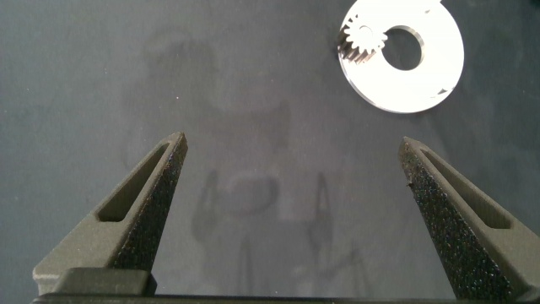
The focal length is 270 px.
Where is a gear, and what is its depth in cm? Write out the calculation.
Location: (360, 40)
Edges: (340, 30), (374, 53)
Span in pixels = sqrt((374 - 340)**2 + (53 - 30)**2) = 41 px
True span ~ 4.2 cm
Distance = focal length * true span / span in pixels = 270 * 4.2 / 41 = 27.7 cm
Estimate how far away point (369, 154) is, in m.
0.280
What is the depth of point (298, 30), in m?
0.284
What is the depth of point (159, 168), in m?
0.100
